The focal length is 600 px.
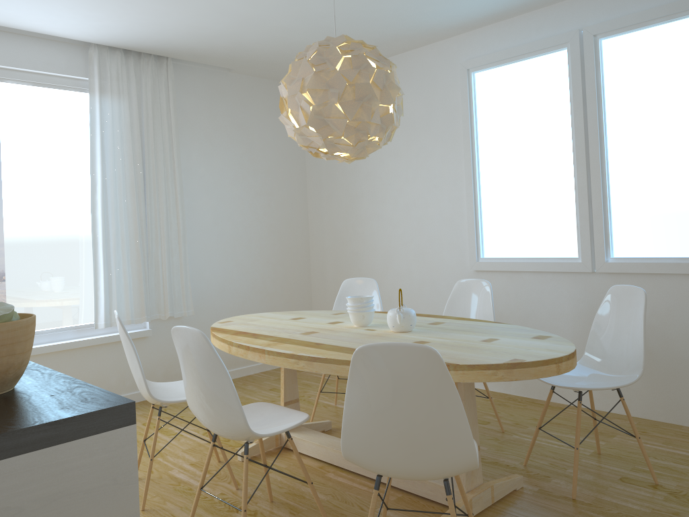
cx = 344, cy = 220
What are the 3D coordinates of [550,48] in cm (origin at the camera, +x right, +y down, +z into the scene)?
(139, -116, 402)

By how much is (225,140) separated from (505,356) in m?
3.62

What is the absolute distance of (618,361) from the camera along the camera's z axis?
2939 mm

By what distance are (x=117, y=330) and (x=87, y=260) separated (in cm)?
58

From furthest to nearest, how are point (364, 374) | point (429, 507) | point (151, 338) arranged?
point (151, 338) → point (429, 507) → point (364, 374)

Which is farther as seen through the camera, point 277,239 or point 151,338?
point 277,239

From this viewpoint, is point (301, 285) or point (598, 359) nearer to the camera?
point (598, 359)

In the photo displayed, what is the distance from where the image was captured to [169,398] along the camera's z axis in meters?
2.95

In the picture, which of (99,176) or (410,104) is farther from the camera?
(410,104)

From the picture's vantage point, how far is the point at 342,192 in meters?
5.52

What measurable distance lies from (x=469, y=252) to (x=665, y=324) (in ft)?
4.60

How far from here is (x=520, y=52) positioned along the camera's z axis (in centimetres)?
415

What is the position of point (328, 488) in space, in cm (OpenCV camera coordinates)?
(-8, 129, 287)

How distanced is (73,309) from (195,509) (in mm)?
2426

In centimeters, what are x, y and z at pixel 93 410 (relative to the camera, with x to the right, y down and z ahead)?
(-42, 32, 101)

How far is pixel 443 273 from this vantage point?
4726 mm

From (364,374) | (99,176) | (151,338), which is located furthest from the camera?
(151,338)

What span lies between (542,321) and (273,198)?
8.76ft

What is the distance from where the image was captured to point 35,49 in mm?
4185

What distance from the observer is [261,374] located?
5.30 meters

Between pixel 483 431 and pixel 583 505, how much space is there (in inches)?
39.3

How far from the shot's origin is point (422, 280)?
192 inches

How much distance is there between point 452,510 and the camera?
6.09ft
